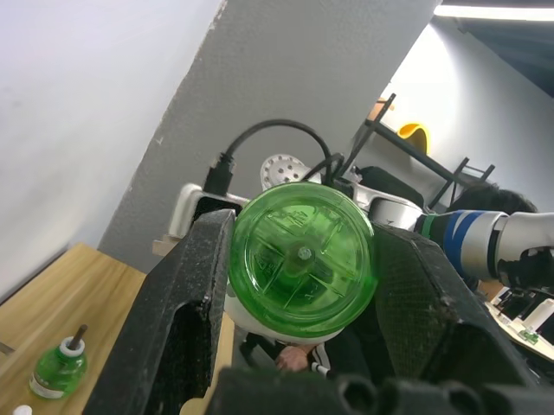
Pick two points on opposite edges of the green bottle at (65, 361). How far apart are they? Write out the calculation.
Real size: about 3.9 cm
Edges: (46, 351), (84, 372)
Size in the image = sqrt((84 - 46)^2 + (372 - 351)^2) = 43 px
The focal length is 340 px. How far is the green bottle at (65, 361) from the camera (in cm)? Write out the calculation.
Distance from the camera = focal length * real size / size in the image = 340 * 3.9 / 43 = 30.8 cm
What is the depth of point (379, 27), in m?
0.69
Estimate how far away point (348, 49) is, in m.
0.69
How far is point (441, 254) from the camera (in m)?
0.08
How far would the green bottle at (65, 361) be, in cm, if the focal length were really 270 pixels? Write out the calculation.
Distance from the camera = focal length * real size / size in the image = 270 * 3.9 / 43 = 24.5 cm
